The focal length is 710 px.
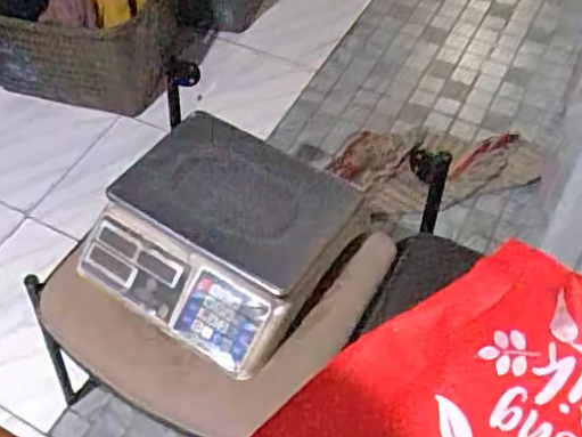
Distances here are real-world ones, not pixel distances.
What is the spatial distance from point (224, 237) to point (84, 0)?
1.27 metres

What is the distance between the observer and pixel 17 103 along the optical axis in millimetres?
2028

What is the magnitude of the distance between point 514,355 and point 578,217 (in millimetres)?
278

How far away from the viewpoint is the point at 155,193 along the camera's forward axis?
1.04 metres

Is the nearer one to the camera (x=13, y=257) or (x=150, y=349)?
(x=150, y=349)

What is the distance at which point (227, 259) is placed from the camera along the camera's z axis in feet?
3.21

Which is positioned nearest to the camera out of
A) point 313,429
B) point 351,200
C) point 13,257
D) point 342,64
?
point 313,429

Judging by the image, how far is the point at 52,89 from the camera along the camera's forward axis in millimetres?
1991

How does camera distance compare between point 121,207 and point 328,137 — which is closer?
point 121,207

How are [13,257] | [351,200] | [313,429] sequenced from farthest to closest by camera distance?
[13,257]
[351,200]
[313,429]

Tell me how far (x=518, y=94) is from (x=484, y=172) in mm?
308

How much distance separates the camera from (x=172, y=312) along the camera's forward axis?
980 millimetres

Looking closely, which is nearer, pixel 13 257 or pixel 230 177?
pixel 230 177

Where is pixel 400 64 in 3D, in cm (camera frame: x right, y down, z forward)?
(30.6, -43.9, 203.8)

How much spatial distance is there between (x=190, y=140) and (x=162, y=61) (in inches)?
27.60

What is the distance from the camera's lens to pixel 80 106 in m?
2.01

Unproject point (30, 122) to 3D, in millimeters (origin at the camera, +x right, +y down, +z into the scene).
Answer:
(-747, -273, 1947)

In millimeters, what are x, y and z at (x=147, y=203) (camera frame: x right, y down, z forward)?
(-214, -22, 1031)

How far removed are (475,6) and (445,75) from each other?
0.29m

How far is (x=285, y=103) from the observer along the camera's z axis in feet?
6.79

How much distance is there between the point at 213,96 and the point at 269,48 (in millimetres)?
235

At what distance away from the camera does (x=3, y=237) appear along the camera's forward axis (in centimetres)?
175.0

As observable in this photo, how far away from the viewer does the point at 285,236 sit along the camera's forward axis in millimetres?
1010
